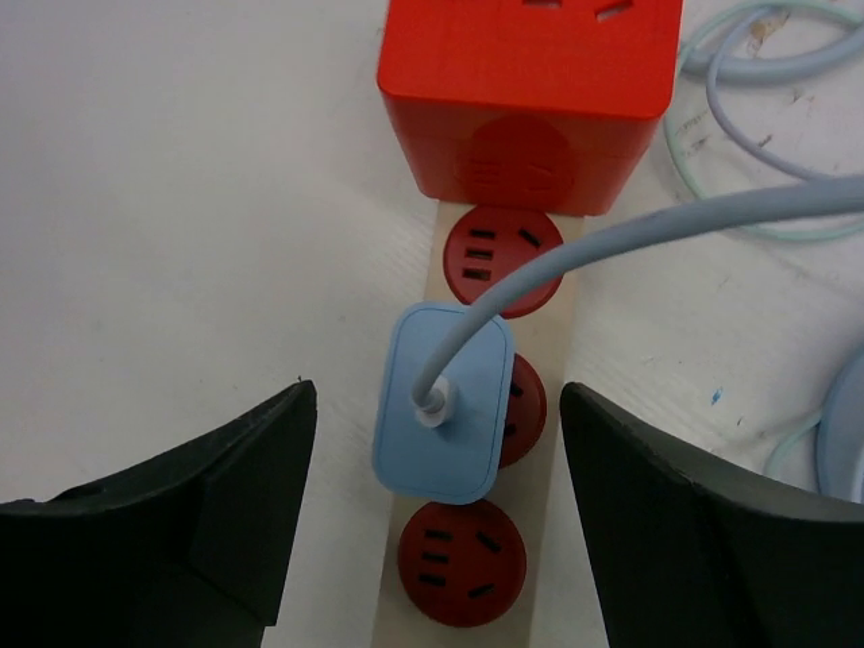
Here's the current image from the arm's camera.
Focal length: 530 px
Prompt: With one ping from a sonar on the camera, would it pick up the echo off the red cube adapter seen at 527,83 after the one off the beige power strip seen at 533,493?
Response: No.

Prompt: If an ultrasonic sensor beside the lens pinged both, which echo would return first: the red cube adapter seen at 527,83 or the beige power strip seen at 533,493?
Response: The red cube adapter.

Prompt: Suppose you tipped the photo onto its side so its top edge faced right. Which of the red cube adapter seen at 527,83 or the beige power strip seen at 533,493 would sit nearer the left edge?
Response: The beige power strip.

